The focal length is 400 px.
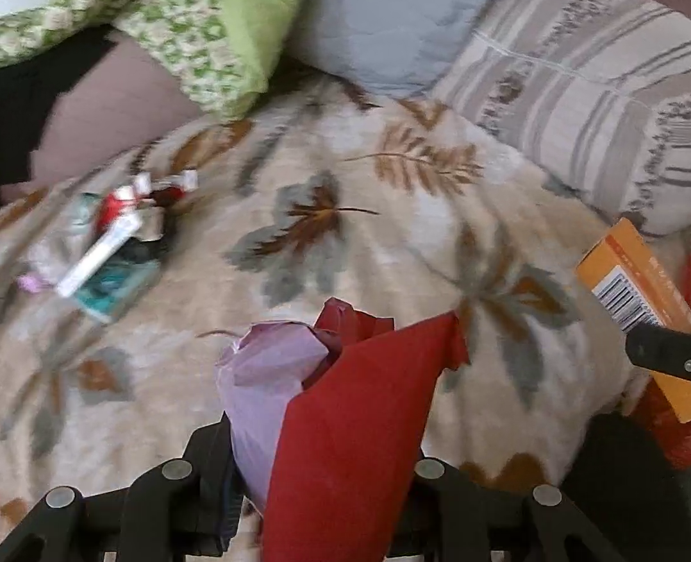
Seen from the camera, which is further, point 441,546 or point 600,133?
point 600,133

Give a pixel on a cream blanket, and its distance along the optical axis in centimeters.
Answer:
(369, 263), 31.5 centimeters

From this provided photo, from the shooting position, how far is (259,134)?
513mm

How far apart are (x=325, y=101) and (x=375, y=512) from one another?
23.48 inches

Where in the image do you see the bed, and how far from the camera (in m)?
[369,223], 0.353 m

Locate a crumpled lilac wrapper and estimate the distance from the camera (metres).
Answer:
[270,385], 0.086 metres

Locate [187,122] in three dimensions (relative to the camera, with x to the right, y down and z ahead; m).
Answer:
(-0.262, -0.273, 0.593)

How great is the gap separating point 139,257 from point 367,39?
459mm

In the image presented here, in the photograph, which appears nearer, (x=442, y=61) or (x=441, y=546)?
(x=441, y=546)

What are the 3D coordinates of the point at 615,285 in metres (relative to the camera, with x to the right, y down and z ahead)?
(0.124, 0.001, 0.150)

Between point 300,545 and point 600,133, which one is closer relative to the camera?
point 300,545

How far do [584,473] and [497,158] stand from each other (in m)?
0.344

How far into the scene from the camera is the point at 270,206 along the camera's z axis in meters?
0.383

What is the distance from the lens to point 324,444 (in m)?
0.072

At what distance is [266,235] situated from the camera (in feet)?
1.163

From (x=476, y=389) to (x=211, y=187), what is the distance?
1.151 feet

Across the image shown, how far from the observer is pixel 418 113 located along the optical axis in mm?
525

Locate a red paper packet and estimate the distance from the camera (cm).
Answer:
[342,482], 6.7 cm

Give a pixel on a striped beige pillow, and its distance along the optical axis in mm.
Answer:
(606, 83), 308 mm

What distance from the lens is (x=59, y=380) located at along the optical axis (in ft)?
0.837

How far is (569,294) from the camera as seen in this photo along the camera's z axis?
0.927ft

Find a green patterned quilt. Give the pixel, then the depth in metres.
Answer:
(175, 13), 0.482 metres

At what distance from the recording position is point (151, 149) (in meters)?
0.530
